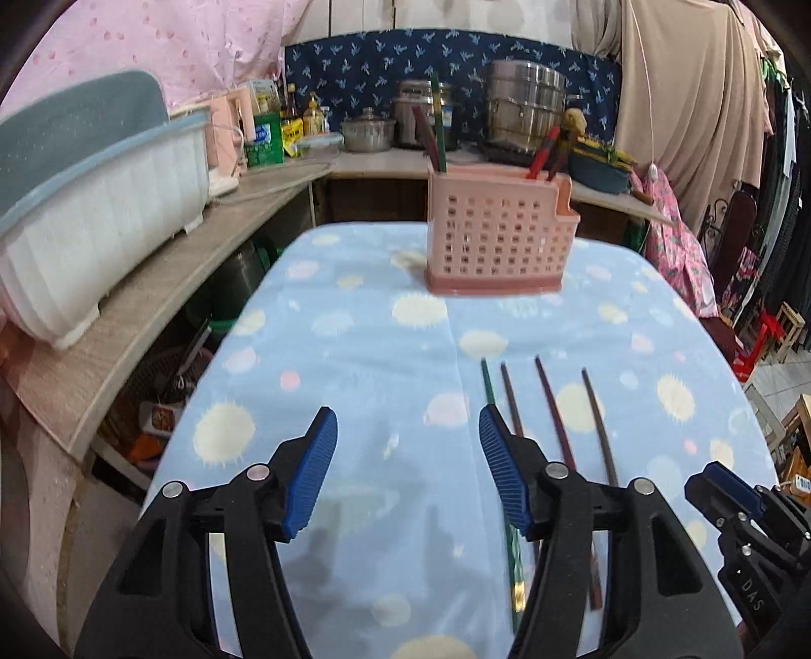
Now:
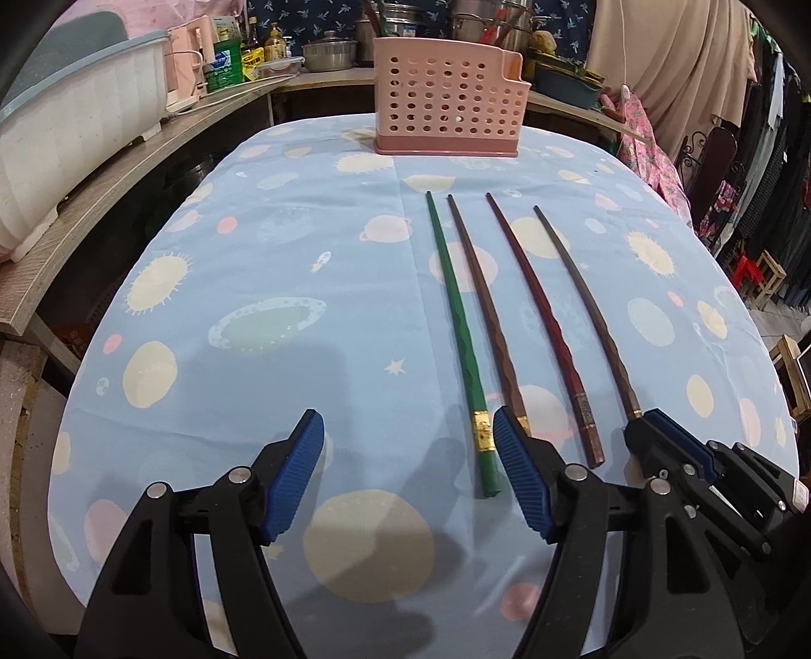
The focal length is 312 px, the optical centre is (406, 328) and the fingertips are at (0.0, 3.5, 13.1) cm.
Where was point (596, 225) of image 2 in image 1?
[631, 379]
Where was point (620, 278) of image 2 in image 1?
[644, 437]
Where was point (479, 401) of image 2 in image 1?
[518, 575]
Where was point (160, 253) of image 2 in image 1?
[222, 396]
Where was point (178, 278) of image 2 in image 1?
[246, 436]
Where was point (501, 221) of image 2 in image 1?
[547, 393]
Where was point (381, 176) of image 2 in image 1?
[437, 335]
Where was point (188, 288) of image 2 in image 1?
[258, 449]
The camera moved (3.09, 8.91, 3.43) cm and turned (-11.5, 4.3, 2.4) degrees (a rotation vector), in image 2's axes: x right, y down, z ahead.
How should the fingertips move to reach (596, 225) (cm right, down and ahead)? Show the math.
In image 1: (631, 379)
Lens distortion: too large to triangulate
Depth by eye ≈ 25.3 cm
Right of the camera ≈ 18.7 cm
Down from the camera ≈ -10.1 cm
From the fingertips = (right, down, depth) - fingertips = (18.7, -10.1, 25.3) - (0.0, 3.5, 13.1) = (18.7, -13.6, 12.2) cm
Between the fingers? no
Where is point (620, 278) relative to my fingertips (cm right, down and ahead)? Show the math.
In image 1: (644, 437)
Lens distortion: too large to triangulate
Depth by eye ≈ 20.9 cm
Right of the camera ≈ 17.5 cm
Down from the camera ≈ -4.1 cm
From the fingertips = (right, down, depth) - fingertips = (17.5, -4.1, 20.9) - (0.0, 3.5, 13.1) = (17.5, -7.6, 7.8) cm
Between the fingers? no
